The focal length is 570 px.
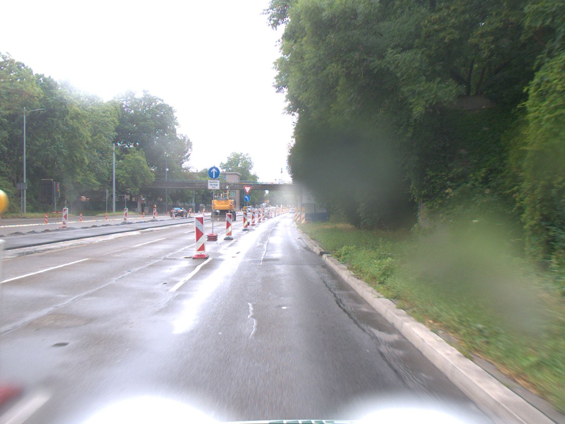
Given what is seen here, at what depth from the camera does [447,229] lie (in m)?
16.5

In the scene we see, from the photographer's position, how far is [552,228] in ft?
35.2

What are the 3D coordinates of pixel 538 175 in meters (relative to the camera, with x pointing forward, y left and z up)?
(10.80, -4.86, 0.67)

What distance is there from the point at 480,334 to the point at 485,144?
11.0m

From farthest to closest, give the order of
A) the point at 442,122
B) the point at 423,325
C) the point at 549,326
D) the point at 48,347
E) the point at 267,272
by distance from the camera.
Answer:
1. the point at 442,122
2. the point at 267,272
3. the point at 423,325
4. the point at 549,326
5. the point at 48,347

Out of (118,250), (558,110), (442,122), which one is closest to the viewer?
(558,110)

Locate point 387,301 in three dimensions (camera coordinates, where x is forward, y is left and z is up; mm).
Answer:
(8829, -1633, -1323)

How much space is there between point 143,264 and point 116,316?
24.4 feet

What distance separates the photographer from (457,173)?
15.4m

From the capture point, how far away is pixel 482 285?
803 cm

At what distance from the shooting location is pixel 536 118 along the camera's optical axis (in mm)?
11126

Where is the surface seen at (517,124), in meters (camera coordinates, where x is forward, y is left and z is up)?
(15.00, -6.20, 2.20)

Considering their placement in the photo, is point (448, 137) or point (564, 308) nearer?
point (564, 308)

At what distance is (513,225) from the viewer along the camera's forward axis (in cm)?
1487

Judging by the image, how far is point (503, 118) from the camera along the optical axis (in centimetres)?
1540

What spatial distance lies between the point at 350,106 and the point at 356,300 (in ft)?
28.7

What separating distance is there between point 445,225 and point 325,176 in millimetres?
11789

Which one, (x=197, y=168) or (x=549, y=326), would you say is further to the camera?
(x=197, y=168)

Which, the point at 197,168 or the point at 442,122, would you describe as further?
the point at 197,168

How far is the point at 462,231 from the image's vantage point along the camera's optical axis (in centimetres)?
1542

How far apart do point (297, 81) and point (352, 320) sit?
1007cm

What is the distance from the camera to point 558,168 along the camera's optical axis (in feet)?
34.3

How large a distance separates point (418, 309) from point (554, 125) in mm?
4884
